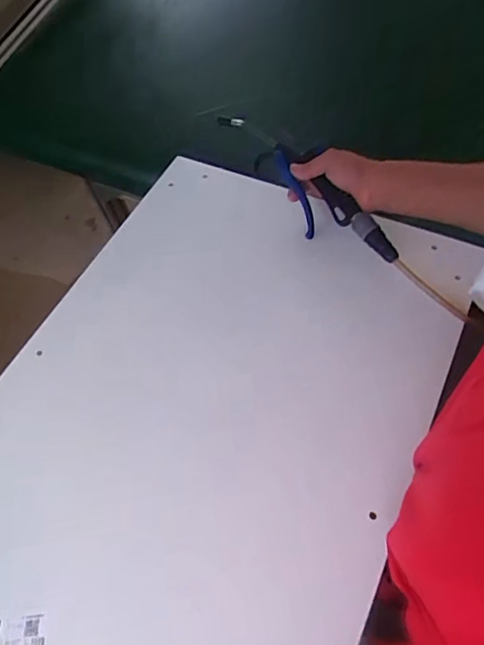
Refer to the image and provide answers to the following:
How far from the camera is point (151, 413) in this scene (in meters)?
0.670

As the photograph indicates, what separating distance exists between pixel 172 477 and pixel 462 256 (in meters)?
0.490

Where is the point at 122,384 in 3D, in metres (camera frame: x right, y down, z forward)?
(-0.161, 0.084, 0.656)

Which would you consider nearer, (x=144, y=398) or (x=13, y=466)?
(x=13, y=466)

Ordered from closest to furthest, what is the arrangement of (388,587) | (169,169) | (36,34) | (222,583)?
(388,587)
(222,583)
(169,169)
(36,34)

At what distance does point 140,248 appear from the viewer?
0.693 m

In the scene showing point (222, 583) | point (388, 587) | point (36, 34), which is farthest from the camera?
point (36, 34)

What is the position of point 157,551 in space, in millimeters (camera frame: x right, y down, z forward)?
(-111, 303, 642)

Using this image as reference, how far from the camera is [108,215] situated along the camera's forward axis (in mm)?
1594

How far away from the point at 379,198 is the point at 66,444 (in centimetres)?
50.4

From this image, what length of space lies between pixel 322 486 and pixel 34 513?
1.247 ft

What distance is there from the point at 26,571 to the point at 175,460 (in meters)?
0.217

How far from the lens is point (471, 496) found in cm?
28.8

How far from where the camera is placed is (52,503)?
1.994ft

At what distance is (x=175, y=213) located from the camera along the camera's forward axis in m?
0.727

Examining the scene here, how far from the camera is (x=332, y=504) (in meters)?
0.683

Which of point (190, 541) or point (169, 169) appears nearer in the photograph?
point (190, 541)

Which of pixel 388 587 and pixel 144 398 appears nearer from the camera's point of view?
pixel 388 587

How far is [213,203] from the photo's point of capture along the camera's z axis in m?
0.742

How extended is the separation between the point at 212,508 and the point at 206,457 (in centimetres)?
6.9

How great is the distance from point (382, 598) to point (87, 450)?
1.281 feet

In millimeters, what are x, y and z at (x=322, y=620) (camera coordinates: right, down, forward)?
(104, 387, 630)

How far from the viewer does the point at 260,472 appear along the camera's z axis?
2.262 ft
